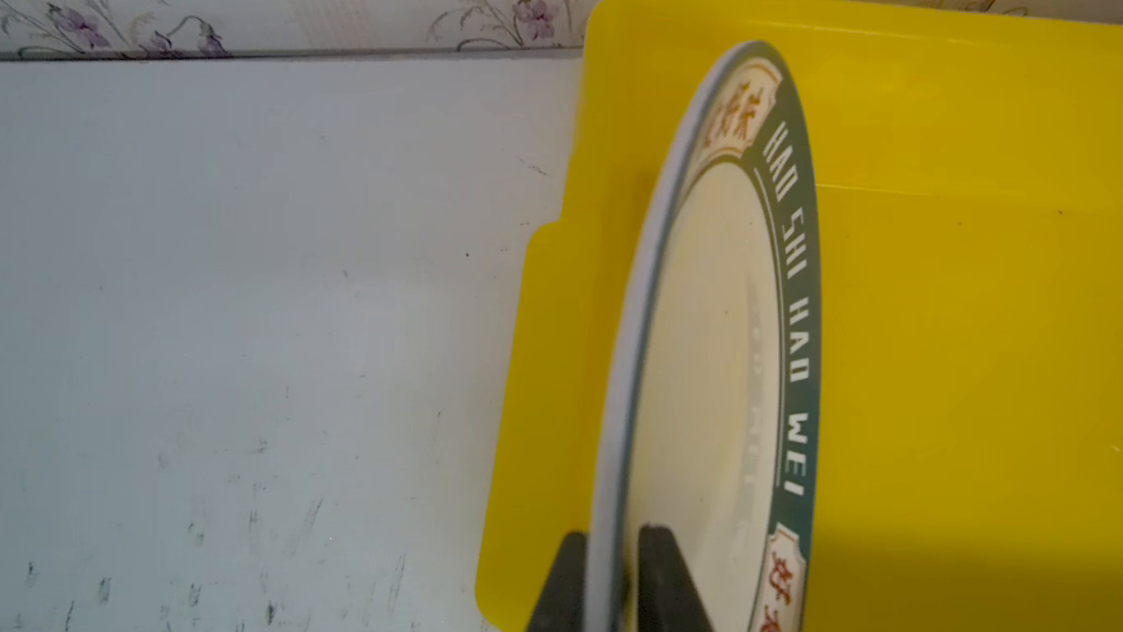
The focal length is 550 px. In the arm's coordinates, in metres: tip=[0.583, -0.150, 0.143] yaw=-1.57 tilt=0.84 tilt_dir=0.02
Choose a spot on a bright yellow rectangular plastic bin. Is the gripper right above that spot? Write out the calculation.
Bright yellow rectangular plastic bin: at (1079, 357)
Spot straight below the gripper: (616, 564)
Offset right in the image ≈ 0.188 m
Offset up in the image ≈ 0.053 m
Image right, in the arm's axes = (cos(yaw), sin(yaw)) = (cos(-1.57), sin(-1.57)) = (0.001, -1.000)
Image up, in the arm's axes = (-sin(yaw), cos(yaw)) = (1.000, 0.001)
Move = offset right × image right + offset up × image up = 0.188 × (0.001, -1.000) + 0.053 × (1.000, 0.001) = (0.053, -0.188) m
Target = tip + move = (0.583, -0.150) + (0.053, -0.188) = (0.636, -0.338) m
Length of the move = √(0.053² + (-0.188)²) = 0.195 m
Lined up (within 0.02 m)? 0.195 ≥ 0.02, so no
